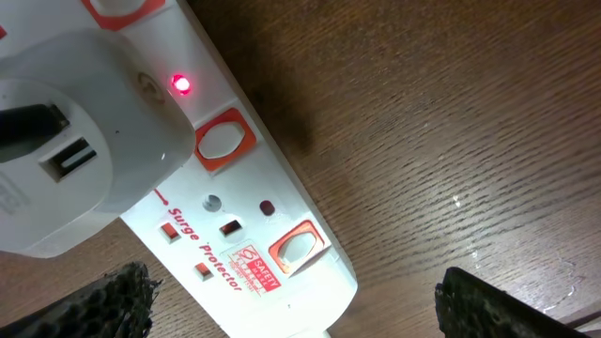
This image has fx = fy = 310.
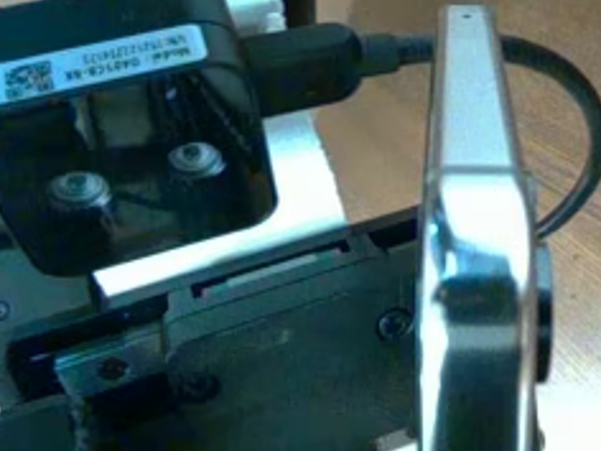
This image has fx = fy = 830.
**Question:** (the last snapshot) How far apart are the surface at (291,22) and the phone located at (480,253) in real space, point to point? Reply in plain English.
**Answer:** In the real scene, the surface at (291,22) and the phone located at (480,253) are separated by 17.2 cm, point to point.

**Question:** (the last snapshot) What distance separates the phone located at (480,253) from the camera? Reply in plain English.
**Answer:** The z-distance from the camera to the phone located at (480,253) is 6.3 cm.

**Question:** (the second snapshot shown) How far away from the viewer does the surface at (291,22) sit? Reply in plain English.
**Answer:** The z-distance from the camera to the surface at (291,22) is 22.5 cm.

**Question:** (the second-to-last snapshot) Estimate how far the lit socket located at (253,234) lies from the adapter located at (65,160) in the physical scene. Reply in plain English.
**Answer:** The direct distance between the adapter located at (65,160) and the lit socket located at (253,234) works out to 6.9 cm.

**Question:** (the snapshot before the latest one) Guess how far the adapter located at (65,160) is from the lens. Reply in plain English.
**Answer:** The z-distance from the camera to the adapter located at (65,160) is 7.6 cm.

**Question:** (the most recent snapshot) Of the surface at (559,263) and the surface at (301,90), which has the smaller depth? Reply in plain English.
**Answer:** Out of the surface at (559,263) and the surface at (301,90), closest to the camera is the surface at (301,90).

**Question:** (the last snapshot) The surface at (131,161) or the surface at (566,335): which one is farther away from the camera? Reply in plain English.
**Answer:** Of the pair the surface at (131,161) and the surface at (566,335), the one farther out is the surface at (566,335).

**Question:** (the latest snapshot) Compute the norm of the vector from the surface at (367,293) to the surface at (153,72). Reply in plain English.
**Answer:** Going straight from the surface at (367,293) to the surface at (153,72) covers 6.1 cm.

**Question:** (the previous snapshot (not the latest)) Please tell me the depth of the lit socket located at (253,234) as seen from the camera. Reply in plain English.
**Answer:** The depth of the lit socket located at (253,234) is 12.3 cm.

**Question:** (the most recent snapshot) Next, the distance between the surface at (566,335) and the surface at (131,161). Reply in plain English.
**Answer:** Straight-line distance, the surface at (566,335) to the surface at (131,161): 31.2 cm.

